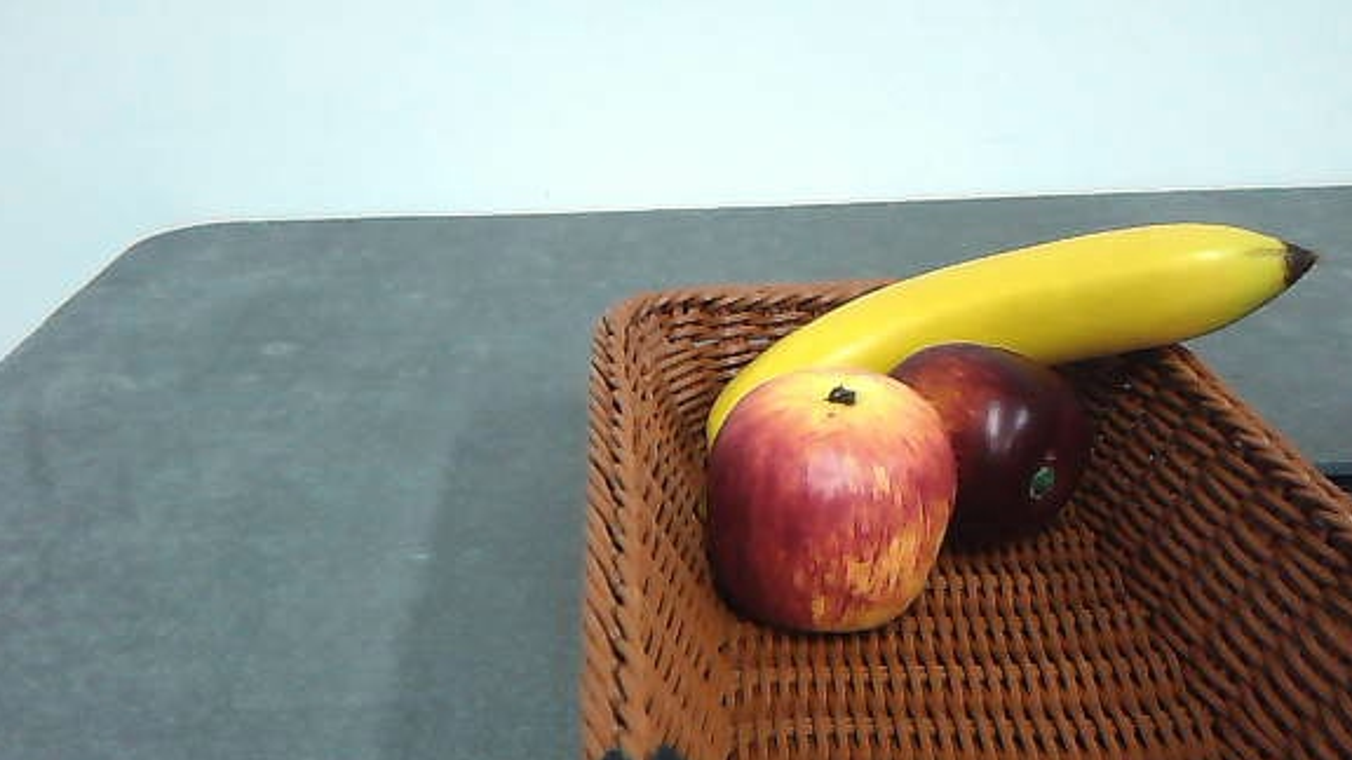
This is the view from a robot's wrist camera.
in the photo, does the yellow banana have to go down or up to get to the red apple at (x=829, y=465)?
down
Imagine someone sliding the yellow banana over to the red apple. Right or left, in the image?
left
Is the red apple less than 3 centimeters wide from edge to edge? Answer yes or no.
No.
